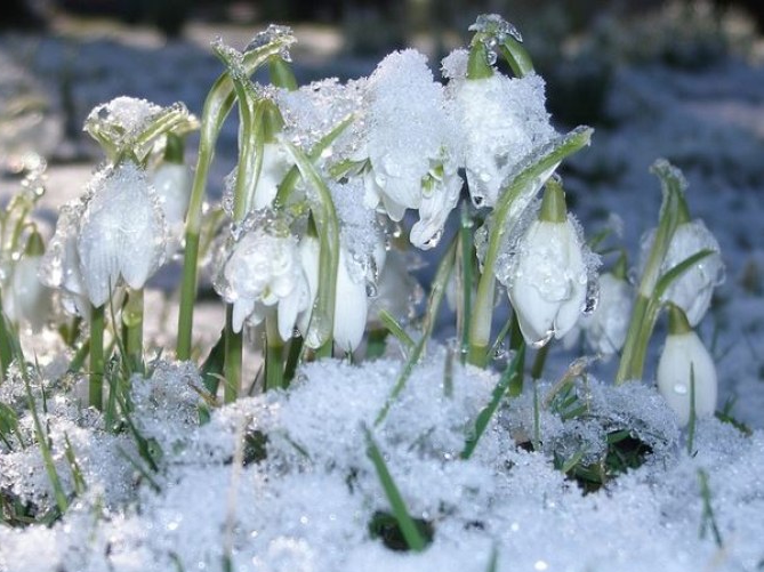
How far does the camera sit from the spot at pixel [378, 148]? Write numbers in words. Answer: Thirty-two centimetres
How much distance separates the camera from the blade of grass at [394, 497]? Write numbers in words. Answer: Twenty-eight centimetres
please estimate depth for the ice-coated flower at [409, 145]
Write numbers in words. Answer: Thirty-two centimetres
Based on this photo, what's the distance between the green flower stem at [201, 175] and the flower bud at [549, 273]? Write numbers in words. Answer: Six centimetres
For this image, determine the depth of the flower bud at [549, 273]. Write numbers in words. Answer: Thirty-two centimetres
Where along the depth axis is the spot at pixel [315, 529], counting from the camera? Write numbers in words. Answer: Thirty centimetres
